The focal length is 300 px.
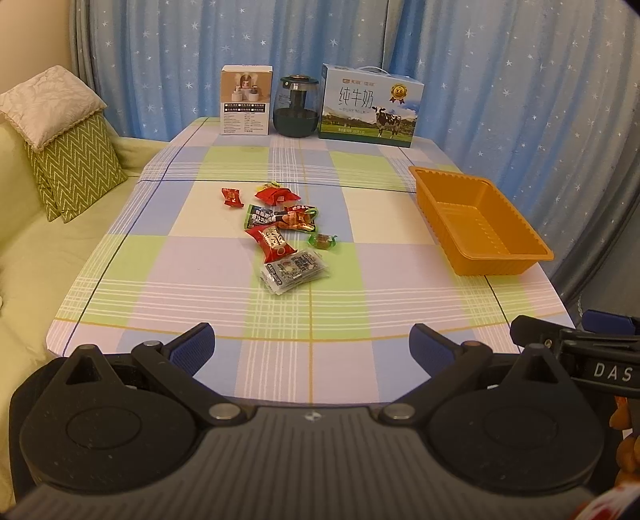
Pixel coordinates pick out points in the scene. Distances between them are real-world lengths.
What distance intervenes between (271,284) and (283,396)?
0.462 feet

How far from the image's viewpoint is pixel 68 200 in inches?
35.30

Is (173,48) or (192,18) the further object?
(173,48)

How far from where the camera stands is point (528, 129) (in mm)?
840

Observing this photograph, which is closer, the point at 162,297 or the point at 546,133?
the point at 162,297

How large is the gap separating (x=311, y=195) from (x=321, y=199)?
0.79 inches

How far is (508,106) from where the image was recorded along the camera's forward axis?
0.79m

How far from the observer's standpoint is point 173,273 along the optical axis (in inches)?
14.88

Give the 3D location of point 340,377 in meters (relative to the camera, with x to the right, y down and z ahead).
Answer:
(0.029, 0.132, 0.297)

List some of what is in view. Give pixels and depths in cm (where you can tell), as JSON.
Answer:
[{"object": "empty orange tray", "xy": [516, 240], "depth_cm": 47.8}, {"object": "milk carton box", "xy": [370, 107], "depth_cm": 73.6}, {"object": "white product box", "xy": [246, 100], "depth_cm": 69.9}, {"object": "red packet", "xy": [271, 242], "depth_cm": 40.4}, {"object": "clear grey packet", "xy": [294, 271]}, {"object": "small green candy", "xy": [322, 241], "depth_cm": 44.1}]

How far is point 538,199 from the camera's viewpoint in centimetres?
100.6

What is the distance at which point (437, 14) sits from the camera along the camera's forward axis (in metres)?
0.66

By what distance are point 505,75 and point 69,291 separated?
1273 millimetres

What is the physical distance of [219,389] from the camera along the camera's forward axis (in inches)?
10.74

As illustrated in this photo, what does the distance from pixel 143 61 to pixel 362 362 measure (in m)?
1.44

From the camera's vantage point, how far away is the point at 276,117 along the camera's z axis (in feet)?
2.46

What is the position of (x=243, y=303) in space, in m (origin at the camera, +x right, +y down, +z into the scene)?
(-0.085, 0.061, 0.358)

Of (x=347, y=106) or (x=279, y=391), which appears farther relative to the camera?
(x=347, y=106)
